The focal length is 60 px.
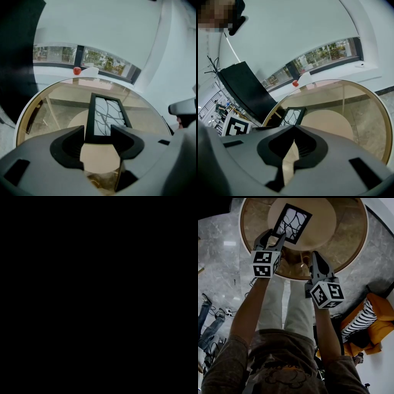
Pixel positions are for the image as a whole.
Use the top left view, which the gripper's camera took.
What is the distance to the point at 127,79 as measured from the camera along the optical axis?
2.895 ft

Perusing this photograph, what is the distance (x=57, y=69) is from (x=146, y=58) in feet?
3.802

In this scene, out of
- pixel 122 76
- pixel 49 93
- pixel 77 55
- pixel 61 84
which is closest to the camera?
pixel 49 93

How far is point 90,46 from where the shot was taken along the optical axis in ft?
1.535

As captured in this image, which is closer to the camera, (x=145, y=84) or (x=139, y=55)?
(x=139, y=55)

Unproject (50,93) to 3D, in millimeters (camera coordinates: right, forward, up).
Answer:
(-183, 188, 19)

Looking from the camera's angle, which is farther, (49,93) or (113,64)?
(113,64)

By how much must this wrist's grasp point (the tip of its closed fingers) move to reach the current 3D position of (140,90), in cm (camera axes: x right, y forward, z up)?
(62.8, 65.6, 17.2)

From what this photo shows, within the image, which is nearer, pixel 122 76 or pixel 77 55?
pixel 77 55

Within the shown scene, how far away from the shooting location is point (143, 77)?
27.87 inches

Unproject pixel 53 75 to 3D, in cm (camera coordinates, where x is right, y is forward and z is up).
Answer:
(-38.1, 40.4, 19.5)

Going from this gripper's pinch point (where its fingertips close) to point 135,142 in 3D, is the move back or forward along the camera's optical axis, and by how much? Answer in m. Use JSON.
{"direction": "back", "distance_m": 0.070}

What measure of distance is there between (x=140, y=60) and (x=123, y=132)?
0.933 metres

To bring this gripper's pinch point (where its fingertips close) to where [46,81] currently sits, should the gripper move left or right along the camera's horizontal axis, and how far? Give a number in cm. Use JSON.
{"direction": "left", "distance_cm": 48.2}

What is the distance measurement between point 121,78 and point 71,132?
937 millimetres

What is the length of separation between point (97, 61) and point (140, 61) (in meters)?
0.591

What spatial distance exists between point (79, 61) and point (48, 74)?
36.7 centimetres

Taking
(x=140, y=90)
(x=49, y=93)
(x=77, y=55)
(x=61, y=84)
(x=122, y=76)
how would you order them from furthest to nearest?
(x=122, y=76)
(x=140, y=90)
(x=77, y=55)
(x=61, y=84)
(x=49, y=93)

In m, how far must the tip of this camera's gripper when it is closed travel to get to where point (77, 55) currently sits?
0.718

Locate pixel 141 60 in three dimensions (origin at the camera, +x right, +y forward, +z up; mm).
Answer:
(602, 602, 513)

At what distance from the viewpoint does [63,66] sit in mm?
614

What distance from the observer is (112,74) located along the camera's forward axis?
79.2 centimetres

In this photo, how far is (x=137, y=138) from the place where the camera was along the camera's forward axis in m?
0.045

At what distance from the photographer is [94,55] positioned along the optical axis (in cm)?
67.7

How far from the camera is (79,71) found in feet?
1.682

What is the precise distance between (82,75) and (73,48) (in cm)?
37.0

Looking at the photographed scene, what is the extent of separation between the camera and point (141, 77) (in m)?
0.753
